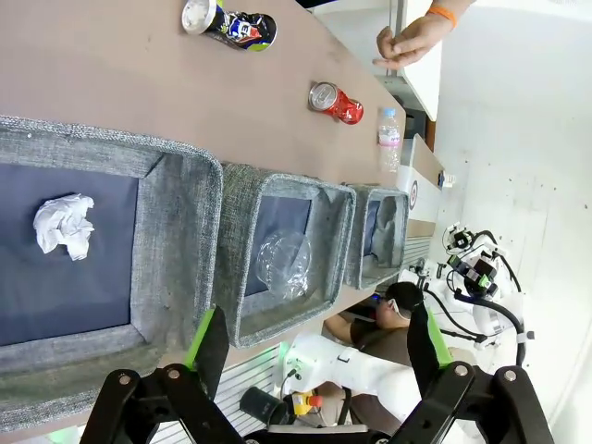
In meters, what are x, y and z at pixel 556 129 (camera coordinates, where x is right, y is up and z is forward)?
(2.501, 0.950, 2.506)

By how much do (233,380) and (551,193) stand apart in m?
3.25

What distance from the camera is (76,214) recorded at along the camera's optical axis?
0.24m

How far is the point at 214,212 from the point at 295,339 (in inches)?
28.42

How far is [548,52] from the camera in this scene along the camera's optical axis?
167.0cm

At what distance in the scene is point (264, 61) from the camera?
0.43 metres

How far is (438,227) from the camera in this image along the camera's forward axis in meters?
3.09

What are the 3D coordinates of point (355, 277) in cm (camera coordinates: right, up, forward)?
(11.4, -10.3, 68.2)

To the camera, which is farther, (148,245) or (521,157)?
(521,157)

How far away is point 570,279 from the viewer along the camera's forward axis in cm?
246.5

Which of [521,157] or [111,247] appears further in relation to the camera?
[521,157]

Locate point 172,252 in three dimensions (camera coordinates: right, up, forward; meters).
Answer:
(-0.137, -0.027, 0.342)

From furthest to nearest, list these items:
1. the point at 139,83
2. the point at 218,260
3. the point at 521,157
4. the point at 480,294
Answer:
the point at 521,157 → the point at 480,294 → the point at 218,260 → the point at 139,83

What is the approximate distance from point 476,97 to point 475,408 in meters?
3.53

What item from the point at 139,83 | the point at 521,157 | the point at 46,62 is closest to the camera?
the point at 46,62

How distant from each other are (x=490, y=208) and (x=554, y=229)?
716mm

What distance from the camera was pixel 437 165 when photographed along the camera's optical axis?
8.000 ft

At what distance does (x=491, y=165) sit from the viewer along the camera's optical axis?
2991 mm

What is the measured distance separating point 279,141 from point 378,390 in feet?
2.25

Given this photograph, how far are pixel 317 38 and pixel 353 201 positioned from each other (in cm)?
29.8

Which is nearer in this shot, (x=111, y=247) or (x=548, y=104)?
(x=111, y=247)

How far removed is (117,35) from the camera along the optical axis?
253mm

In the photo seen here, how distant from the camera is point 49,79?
0.690 feet
